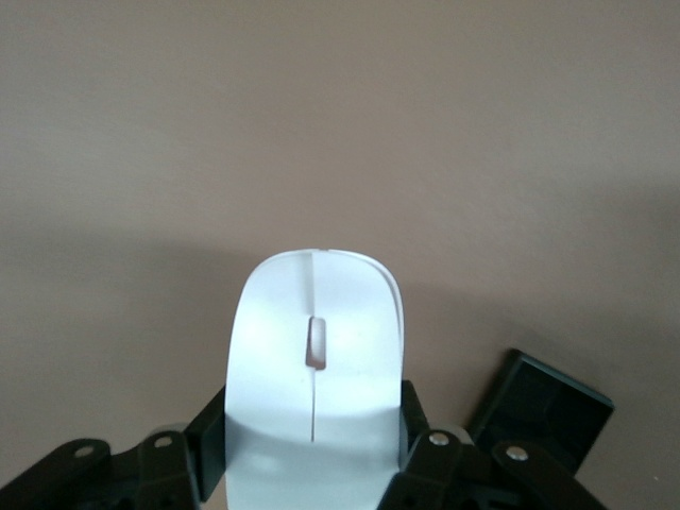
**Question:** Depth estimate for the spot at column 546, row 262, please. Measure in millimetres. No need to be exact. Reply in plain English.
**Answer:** Estimated at 270 millimetres.

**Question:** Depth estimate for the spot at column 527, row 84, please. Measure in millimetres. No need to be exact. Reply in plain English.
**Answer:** Estimated at 264 millimetres.

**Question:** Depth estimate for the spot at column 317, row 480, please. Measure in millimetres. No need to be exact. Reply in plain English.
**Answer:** Estimated at 128 millimetres.

